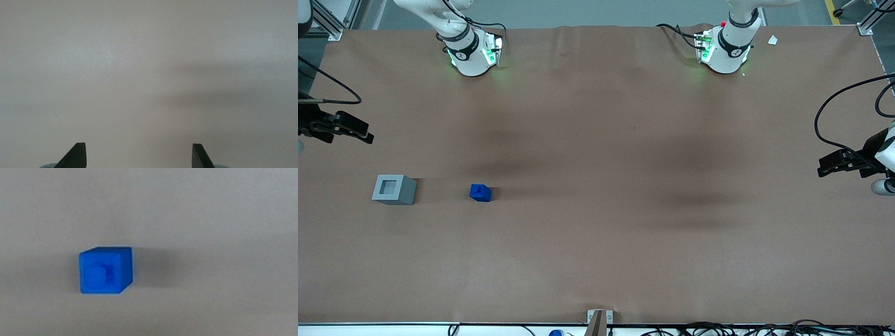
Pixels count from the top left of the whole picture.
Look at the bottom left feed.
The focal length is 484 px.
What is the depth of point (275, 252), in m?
0.590
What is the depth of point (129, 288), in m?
0.602
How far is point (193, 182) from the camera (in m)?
0.581
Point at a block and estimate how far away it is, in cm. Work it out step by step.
Position in the image: (105, 270)
Edge pixels: (105, 247), (105, 293)
Size in the image = 293 − 247 = 46 px
Real size ≈ 5.1 cm
Distance from the camera = focal length × real size / size in the image = 484 × 5.1 / 46 = 53.7 cm
